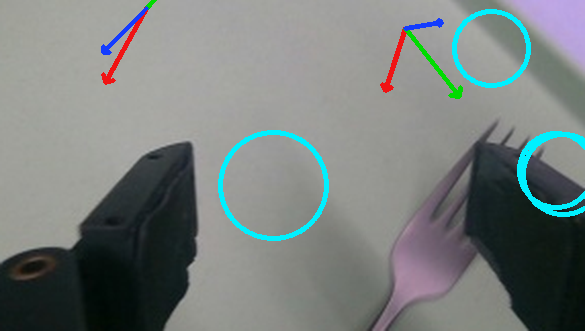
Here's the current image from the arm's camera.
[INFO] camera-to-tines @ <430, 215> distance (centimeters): 16.3
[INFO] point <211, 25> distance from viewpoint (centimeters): 19.9
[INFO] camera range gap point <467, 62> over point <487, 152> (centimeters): 8.3
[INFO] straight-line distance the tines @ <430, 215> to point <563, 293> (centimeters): 9.0
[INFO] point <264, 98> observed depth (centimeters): 18.5
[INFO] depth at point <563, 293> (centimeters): 7.3
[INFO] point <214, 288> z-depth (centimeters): 16.4
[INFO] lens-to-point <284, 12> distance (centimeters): 19.6
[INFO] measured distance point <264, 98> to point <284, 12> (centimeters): 4.3
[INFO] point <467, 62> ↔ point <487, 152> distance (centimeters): 9.6
